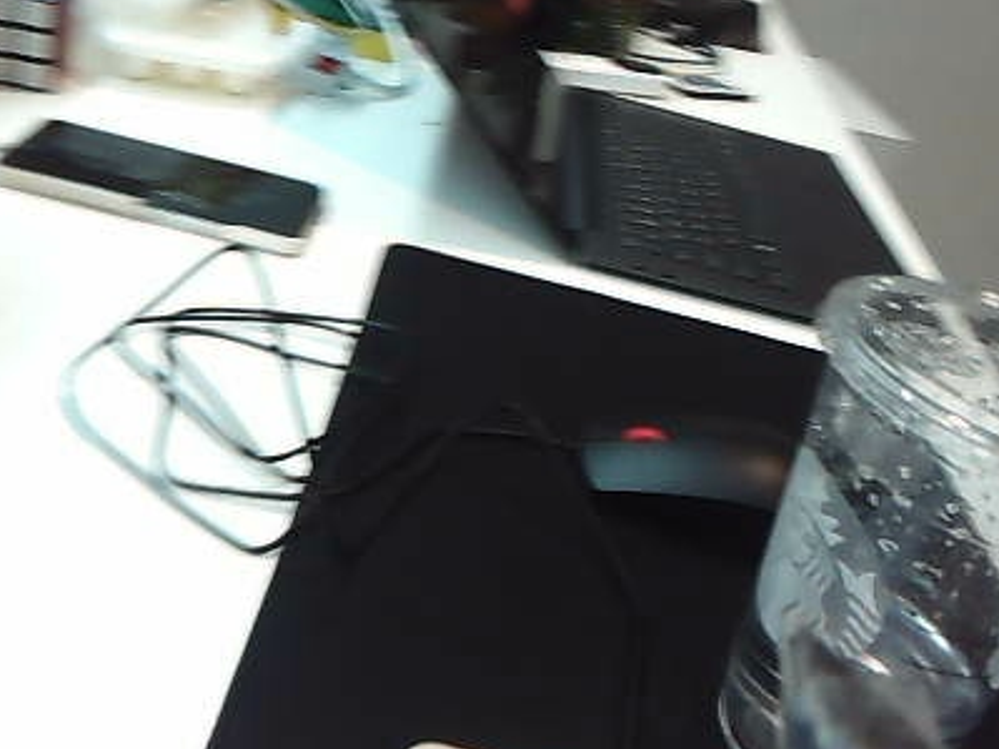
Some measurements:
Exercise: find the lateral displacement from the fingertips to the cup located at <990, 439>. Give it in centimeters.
13.9 cm right to line up with the cup located at <990, 439>.
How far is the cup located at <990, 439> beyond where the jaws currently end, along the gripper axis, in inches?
The cup located at <990, 439>: 5.9 in.
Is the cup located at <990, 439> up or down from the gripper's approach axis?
To aim directly at the cup located at <990, 439>, the end effector must shift, in its own frame, down.
